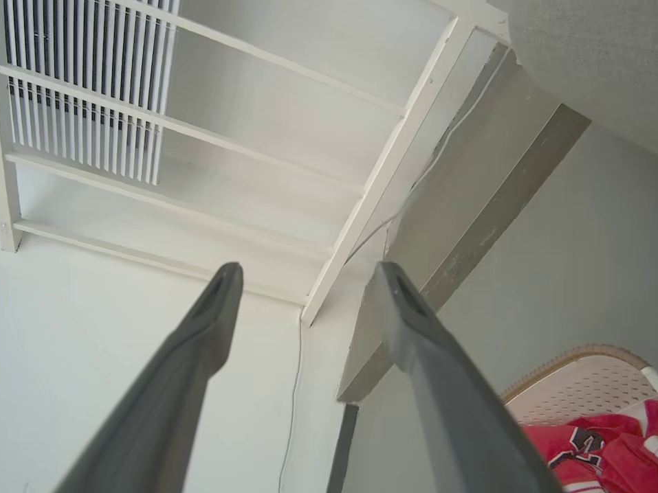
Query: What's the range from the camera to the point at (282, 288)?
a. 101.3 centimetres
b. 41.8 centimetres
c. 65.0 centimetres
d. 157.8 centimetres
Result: a.
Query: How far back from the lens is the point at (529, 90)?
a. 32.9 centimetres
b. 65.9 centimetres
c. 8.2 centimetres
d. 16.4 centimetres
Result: b.
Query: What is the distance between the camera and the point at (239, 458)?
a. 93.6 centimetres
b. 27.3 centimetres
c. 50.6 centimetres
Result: a.
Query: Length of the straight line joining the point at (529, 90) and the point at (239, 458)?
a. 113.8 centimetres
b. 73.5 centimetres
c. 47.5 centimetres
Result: a.
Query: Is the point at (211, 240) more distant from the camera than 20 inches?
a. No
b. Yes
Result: b.
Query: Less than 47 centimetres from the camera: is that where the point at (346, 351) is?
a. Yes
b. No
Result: b.
